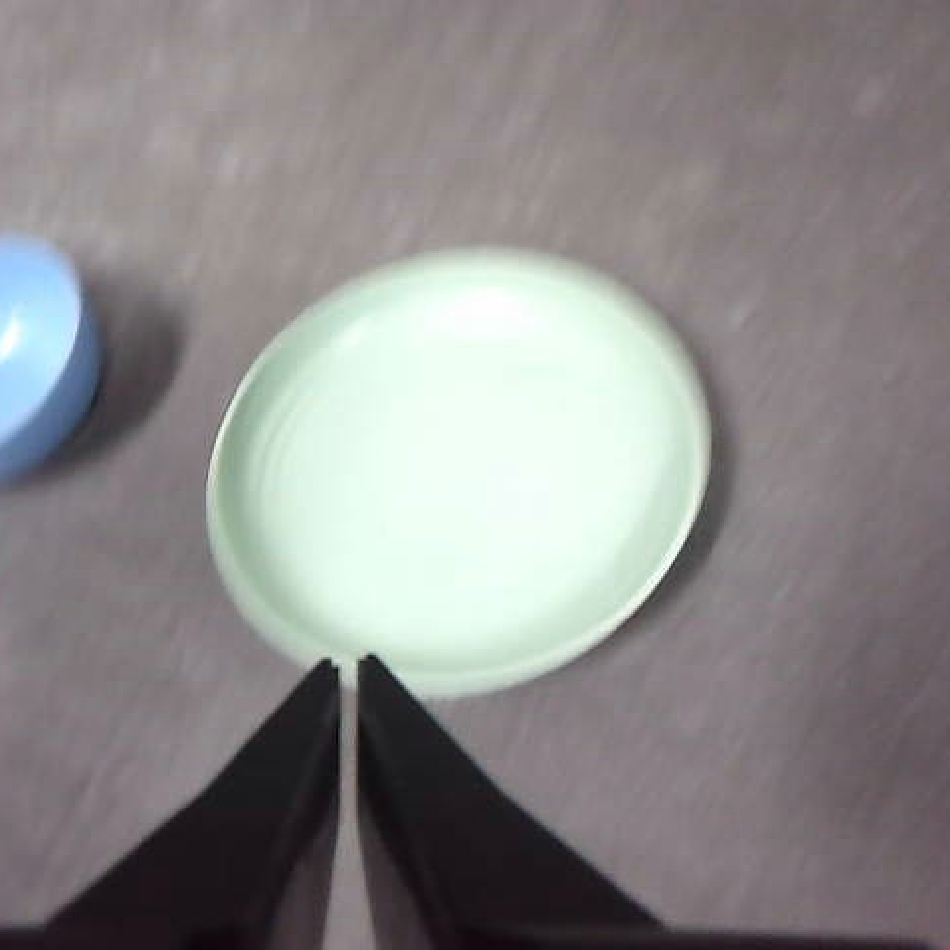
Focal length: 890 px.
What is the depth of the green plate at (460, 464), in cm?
36.6
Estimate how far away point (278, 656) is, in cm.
36.5
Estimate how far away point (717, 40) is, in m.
0.45
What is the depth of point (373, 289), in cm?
41.3
